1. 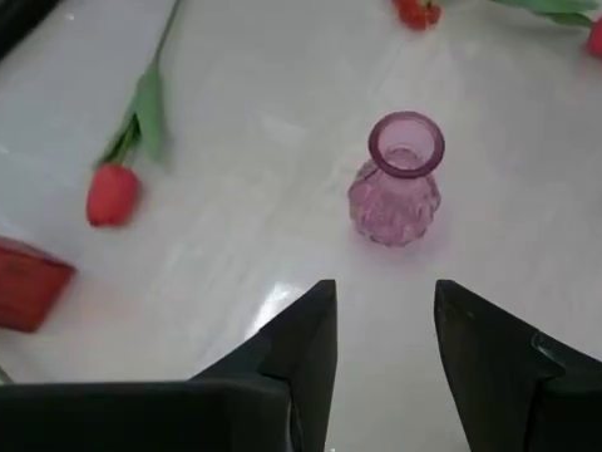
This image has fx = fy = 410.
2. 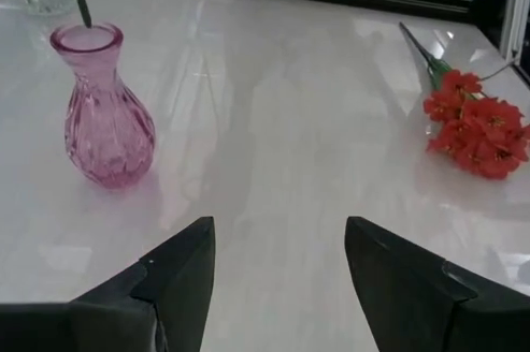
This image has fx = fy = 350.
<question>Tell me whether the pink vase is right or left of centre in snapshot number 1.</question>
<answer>right</answer>
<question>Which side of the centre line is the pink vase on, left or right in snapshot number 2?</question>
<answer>left</answer>
